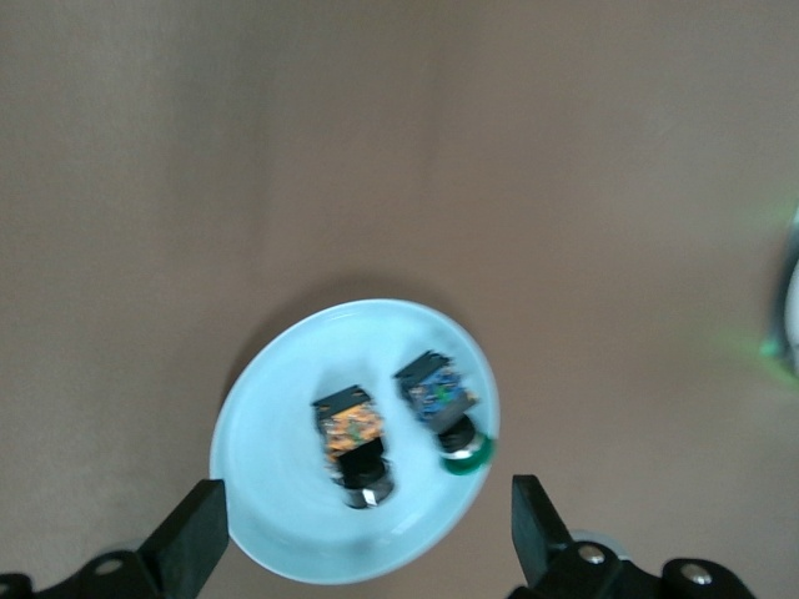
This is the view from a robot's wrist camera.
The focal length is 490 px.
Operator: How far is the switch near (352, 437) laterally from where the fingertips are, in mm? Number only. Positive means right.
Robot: -19
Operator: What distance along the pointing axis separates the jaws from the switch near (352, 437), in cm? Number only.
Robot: 11.2
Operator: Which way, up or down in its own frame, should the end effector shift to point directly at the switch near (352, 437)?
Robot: down
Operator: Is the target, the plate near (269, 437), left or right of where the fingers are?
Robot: left
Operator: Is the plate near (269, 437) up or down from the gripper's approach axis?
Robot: down
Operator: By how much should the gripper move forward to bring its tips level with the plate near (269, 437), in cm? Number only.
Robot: 12.1
